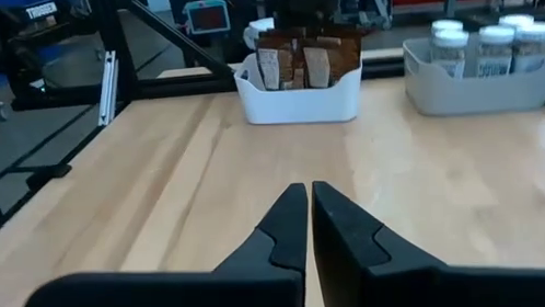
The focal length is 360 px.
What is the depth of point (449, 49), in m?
0.510
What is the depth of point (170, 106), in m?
0.691
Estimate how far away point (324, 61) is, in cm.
52.7
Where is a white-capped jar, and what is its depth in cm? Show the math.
Position in the image: (532, 47)
Endpoints: (533, 70), (535, 22)
Size in the image = √((535 − 533)² + (70 − 22)²) = 48 px
Physical size ≈ 6.7 cm
Distance = focal length × physical size / size in the image = 360 × 6.7 / 48 = 50.2 cm
